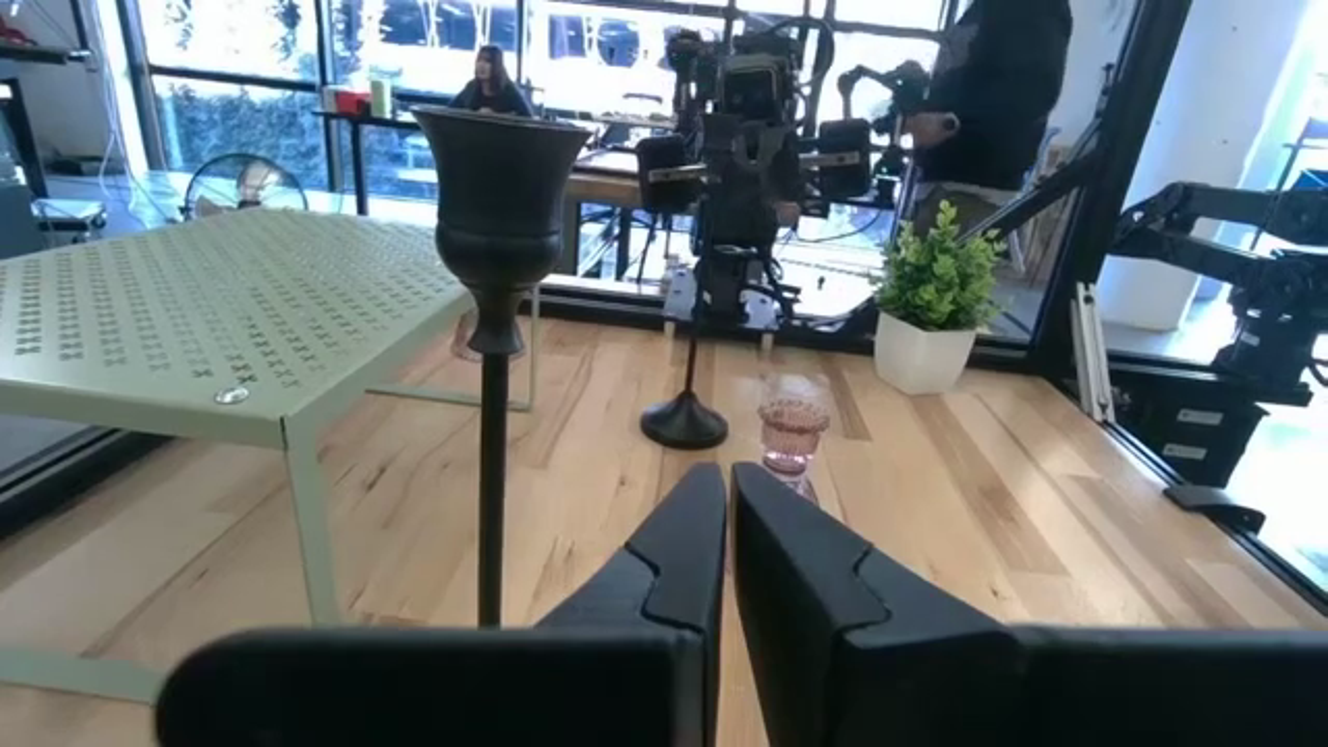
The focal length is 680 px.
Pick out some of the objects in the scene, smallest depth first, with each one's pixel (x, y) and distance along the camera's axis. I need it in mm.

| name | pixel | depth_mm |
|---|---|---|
| pink glass goblet | [791, 430] | 362 |
| black candle holder | [683, 422] | 530 |
| potted green plant | [932, 291] | 610 |
| black fan | [231, 181] | 3649 |

